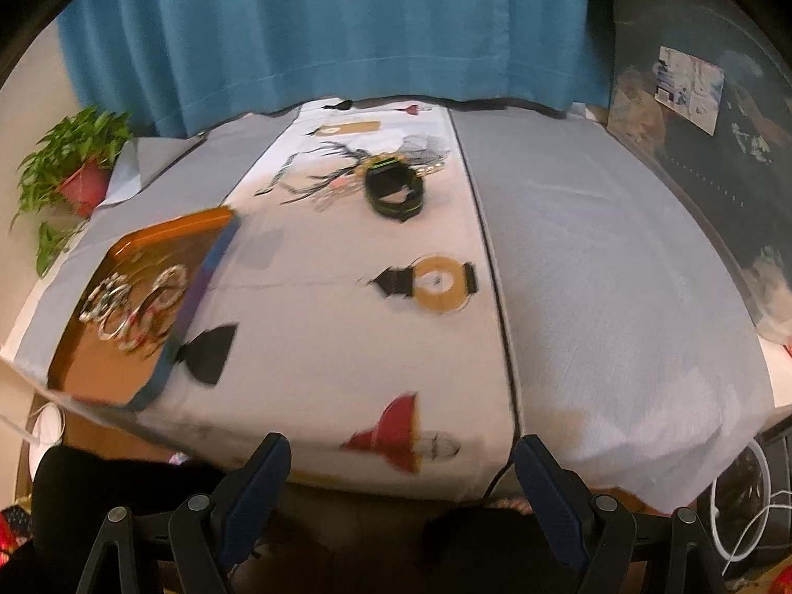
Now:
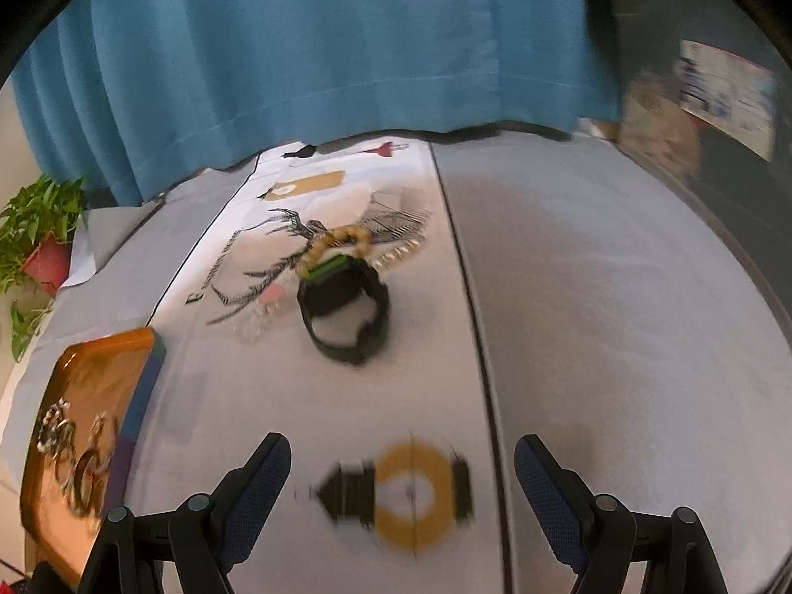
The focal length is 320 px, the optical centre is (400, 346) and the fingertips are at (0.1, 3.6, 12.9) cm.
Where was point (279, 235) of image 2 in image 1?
[333, 157]
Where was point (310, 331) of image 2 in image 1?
[369, 200]
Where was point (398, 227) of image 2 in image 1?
[425, 157]
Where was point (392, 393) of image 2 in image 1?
[424, 234]
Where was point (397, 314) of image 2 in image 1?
[426, 197]
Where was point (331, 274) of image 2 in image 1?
[386, 168]
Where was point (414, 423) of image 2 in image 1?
[438, 248]
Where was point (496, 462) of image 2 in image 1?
[491, 268]
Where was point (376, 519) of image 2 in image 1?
[414, 293]
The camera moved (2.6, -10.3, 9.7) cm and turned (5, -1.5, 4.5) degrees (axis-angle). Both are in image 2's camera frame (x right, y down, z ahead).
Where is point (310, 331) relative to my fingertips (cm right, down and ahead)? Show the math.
Match in image 1: (369, 200)
Lens distortion: too large to triangulate
Depth ≈ 19.9 cm
Right of the camera ≈ -5.8 cm
Down from the camera ≈ -1.0 cm
Offset = (right, down, depth) − fingertips = (-5.8, -1.0, 19.9) − (0.1, 3.6, 12.9) = (-5.9, -4.6, 7.0) cm
Between the fingers? no
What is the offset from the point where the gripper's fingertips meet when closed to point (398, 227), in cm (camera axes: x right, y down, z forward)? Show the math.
Match in image 1: (425, 157)
Lens distortion: too large to triangulate
Depth ≈ 27.9 cm
Right of the camera ≈ -0.2 cm
Down from the camera ≈ -11.0 cm
Offset = (right, down, depth) − fingertips = (-0.2, -11.0, 27.9) − (0.1, 3.6, 12.9) = (-0.3, -14.6, 15.0) cm
Between the fingers? no
